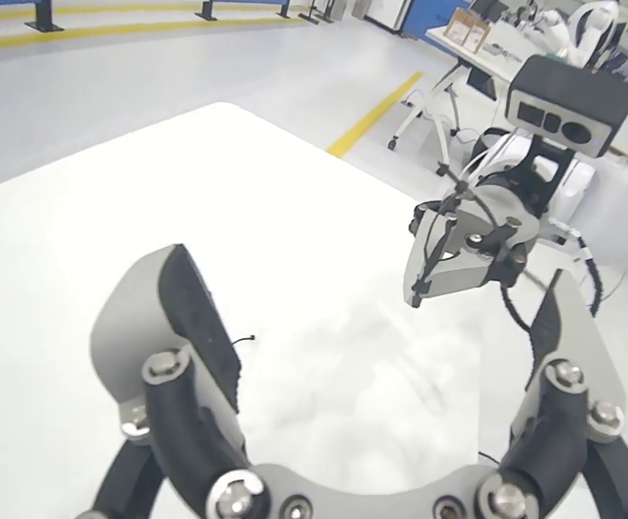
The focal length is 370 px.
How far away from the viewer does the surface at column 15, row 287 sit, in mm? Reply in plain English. The camera is separated from the surface at column 15, row 287 by 362 mm.
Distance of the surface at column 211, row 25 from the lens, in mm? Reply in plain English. From the viewpoint of this photo, the surface at column 211, row 25 is 3061 mm away.
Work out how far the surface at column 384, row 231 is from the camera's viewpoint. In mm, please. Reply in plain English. From the viewpoint of this photo, the surface at column 384, row 231 is 609 mm away.
